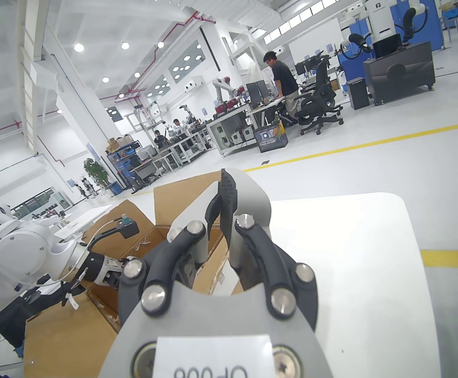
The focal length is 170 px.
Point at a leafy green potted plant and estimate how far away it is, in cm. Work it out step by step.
Position in the image: (95, 169)
Edges: (85, 160), (108, 185)
Size in pixels = √((108 − 85)² + (185 − 160)²) = 34 px
True size ≈ 88.7 cm
Distance from the camera = focal length × true size ÷ size in pixels = 170 × 88.7 ÷ 34 = 443.5 cm
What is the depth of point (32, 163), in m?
4.627
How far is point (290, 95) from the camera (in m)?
2.985
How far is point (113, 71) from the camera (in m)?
5.169
